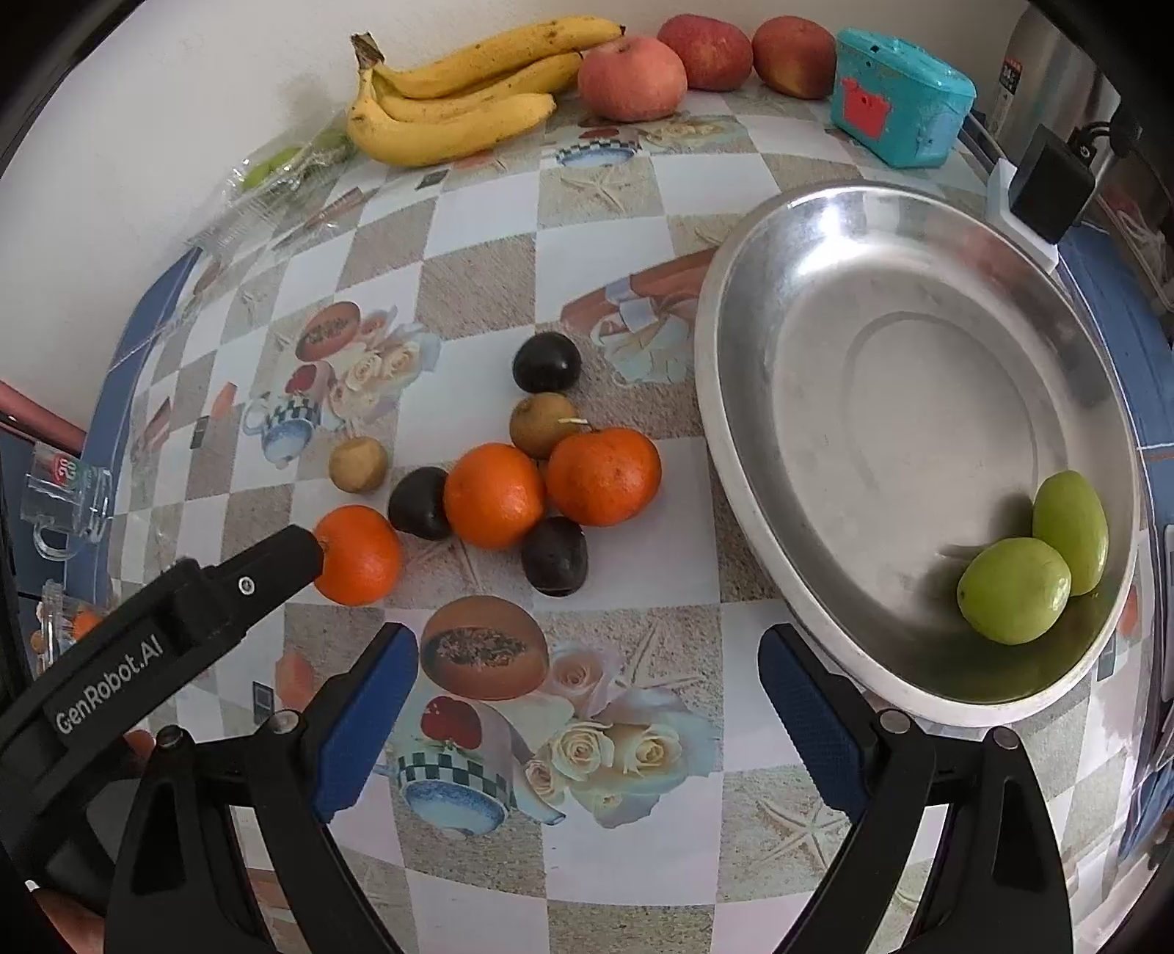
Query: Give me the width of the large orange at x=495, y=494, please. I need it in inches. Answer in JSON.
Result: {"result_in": 1.3}
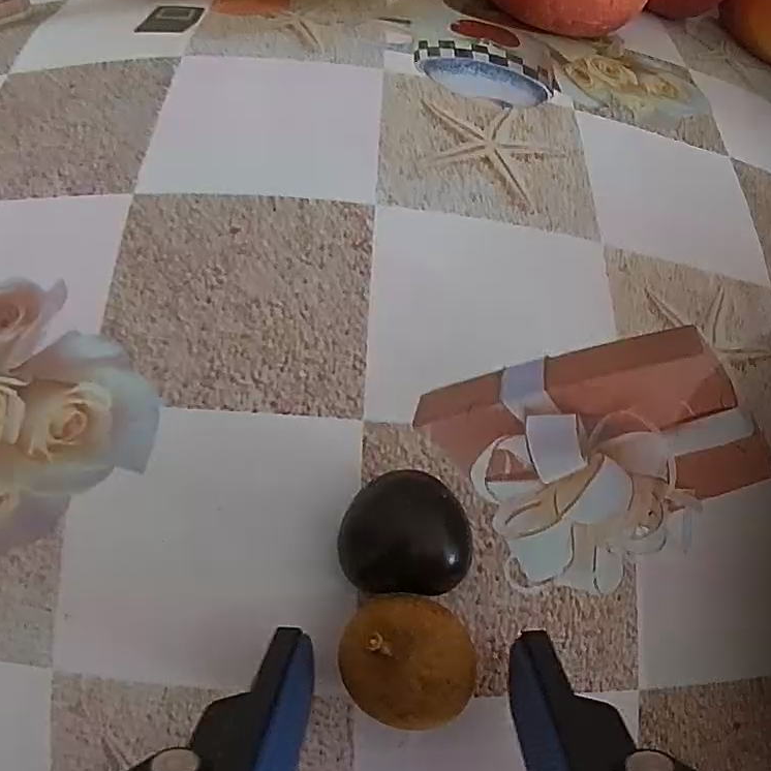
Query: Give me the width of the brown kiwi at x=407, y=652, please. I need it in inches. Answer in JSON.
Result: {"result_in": 1.0}
